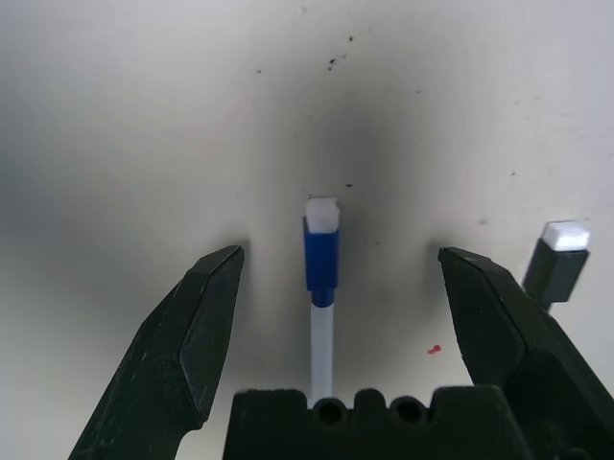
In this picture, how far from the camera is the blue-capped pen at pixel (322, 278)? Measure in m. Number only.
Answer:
0.131
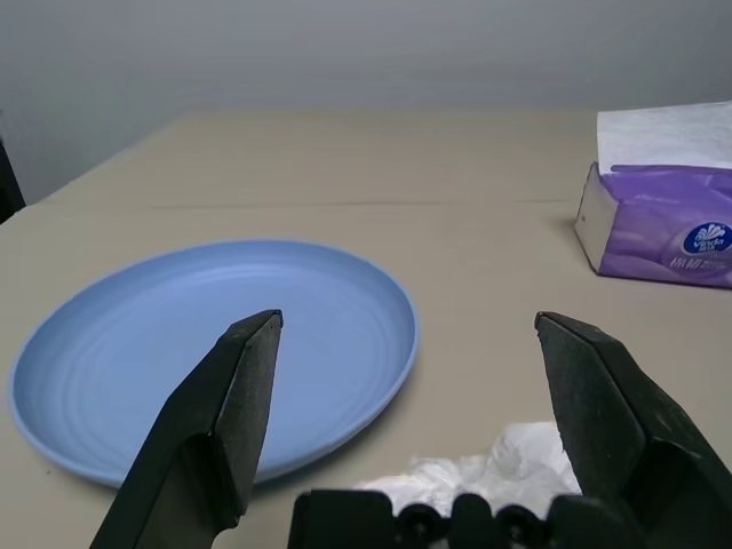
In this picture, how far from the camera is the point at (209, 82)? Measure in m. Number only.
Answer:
1.155
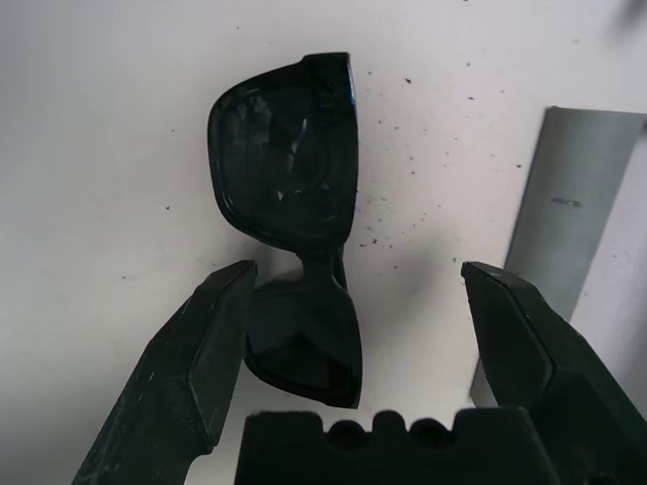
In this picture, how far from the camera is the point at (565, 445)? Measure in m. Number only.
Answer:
0.077
